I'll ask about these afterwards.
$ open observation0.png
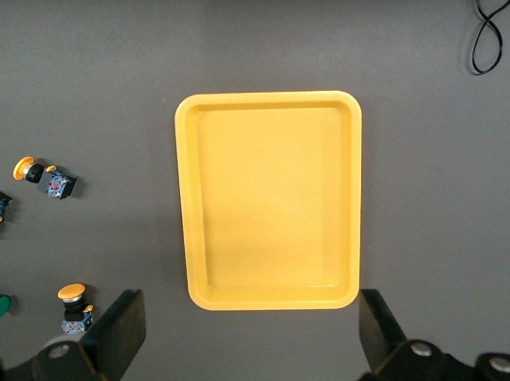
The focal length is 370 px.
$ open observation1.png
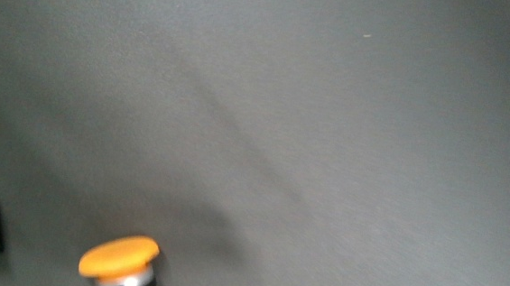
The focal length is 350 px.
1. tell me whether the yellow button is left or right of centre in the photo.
left
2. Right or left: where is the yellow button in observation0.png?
left
